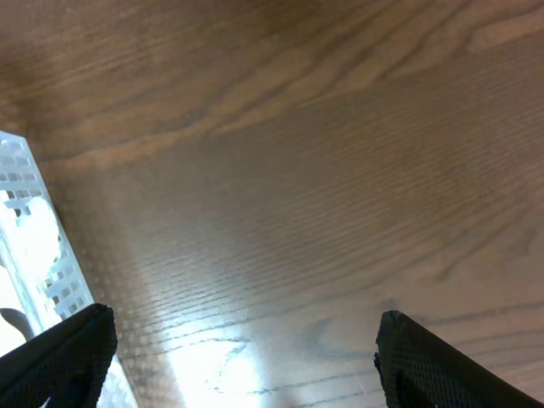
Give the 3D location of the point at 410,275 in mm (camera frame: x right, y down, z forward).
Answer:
(119, 62, 328)

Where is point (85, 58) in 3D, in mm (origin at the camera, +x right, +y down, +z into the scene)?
(-154, -120, 290)

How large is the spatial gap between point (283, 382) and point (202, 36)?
1.003 ft

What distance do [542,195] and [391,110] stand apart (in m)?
0.149

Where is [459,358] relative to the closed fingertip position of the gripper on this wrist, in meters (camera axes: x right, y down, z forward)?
(0.044, -0.005, -0.021)

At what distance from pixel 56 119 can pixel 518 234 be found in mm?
405

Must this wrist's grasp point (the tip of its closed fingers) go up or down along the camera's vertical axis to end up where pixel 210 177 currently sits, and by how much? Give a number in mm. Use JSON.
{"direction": "up", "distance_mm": 57}

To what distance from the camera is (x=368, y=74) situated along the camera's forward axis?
308 mm

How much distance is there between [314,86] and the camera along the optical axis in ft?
1.003

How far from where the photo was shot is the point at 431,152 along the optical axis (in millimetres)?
318

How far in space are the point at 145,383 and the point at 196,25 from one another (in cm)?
31.3

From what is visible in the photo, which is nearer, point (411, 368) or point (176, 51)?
point (411, 368)

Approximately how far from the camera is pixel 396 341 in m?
0.093

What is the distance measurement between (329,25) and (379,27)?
4.1 centimetres

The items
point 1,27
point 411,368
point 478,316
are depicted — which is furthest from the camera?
point 478,316

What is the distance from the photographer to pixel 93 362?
88mm

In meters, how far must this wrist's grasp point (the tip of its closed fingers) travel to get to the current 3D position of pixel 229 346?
0.248

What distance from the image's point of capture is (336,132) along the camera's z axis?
0.311 metres

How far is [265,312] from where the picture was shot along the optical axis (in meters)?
0.322

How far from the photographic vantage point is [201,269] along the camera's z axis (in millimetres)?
315

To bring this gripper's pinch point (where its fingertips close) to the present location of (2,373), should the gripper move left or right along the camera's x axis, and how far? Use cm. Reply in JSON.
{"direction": "left", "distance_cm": 3.7}

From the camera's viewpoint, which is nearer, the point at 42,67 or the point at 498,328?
the point at 42,67

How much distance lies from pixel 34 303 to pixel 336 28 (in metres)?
0.299

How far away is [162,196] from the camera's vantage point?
0.306 m

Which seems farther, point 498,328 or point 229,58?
point 498,328

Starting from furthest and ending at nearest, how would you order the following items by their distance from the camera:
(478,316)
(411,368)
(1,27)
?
(478,316) > (1,27) > (411,368)

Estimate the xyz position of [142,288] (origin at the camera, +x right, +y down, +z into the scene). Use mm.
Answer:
(-113, 74, 313)
